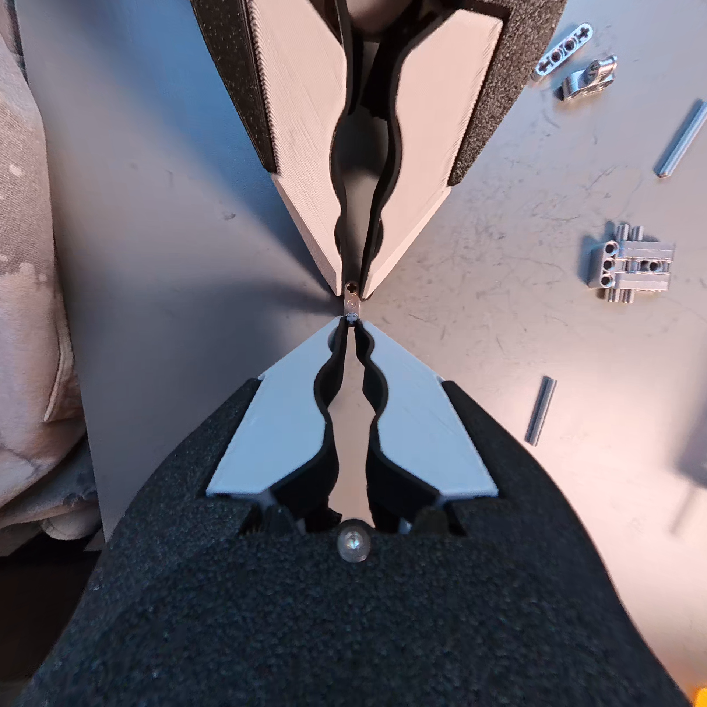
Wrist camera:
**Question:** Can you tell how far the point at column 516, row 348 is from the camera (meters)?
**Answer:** 0.165

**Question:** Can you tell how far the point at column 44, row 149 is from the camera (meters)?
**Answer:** 0.131

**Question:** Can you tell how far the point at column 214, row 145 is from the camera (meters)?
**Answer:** 0.149

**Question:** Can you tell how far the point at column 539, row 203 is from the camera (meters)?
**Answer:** 0.156

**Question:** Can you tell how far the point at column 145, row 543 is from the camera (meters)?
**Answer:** 0.055

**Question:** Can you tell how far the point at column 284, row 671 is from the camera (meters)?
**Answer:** 0.039

